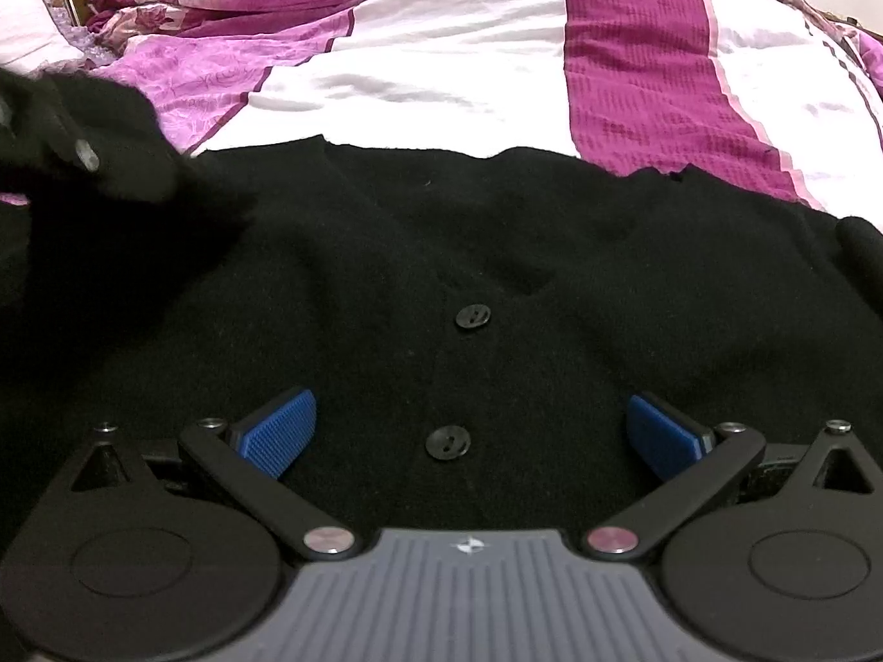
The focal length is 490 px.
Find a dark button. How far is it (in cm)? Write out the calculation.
Position in the image: (447, 443)
Endpoints: (426, 443), (470, 443)
Size in pixels = 470 − 426 = 44 px
True size ≈ 1.2 cm
Depth = focal length × true size / size in pixels = 490 × 1.2 / 44 = 13.4 cm
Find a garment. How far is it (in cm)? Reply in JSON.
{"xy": [782, 318], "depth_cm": 17.6}
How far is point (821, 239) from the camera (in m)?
0.224
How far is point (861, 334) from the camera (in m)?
0.167
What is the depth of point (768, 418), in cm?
13.9
